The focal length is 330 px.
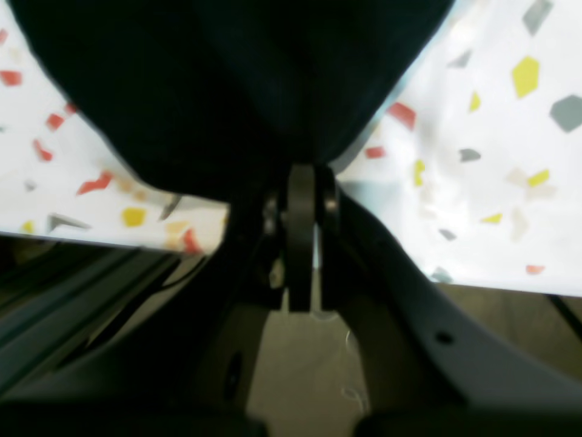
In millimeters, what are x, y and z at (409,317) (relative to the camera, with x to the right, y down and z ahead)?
(22, 18, 60)

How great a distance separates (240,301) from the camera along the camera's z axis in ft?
0.235

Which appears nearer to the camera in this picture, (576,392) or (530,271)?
(576,392)

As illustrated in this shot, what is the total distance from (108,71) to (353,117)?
107 millimetres

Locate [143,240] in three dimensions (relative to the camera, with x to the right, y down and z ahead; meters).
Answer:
(-0.075, 0.011, 0.173)

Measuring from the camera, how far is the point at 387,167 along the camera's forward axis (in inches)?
5.76

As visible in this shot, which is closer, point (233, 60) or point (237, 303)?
point (237, 303)

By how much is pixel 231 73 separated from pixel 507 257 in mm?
146

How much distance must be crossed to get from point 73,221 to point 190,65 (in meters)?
0.105

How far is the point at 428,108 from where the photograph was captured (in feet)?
0.443

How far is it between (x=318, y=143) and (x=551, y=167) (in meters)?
0.099

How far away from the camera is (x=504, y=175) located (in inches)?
5.45

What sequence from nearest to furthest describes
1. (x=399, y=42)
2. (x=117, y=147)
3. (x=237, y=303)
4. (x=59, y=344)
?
(x=237, y=303) < (x=399, y=42) < (x=117, y=147) < (x=59, y=344)

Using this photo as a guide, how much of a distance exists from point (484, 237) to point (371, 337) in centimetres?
10.3

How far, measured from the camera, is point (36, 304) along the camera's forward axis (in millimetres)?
248

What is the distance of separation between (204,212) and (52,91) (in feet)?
0.302

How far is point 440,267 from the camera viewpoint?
0.504 ft

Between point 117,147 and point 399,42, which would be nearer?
point 399,42

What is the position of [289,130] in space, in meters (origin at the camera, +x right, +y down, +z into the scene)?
(0.000, -0.036, 0.136)

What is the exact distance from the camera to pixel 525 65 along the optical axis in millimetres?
123

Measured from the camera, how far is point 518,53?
0.401ft

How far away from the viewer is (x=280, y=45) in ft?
0.424

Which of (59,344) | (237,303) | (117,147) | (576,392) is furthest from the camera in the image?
(59,344)
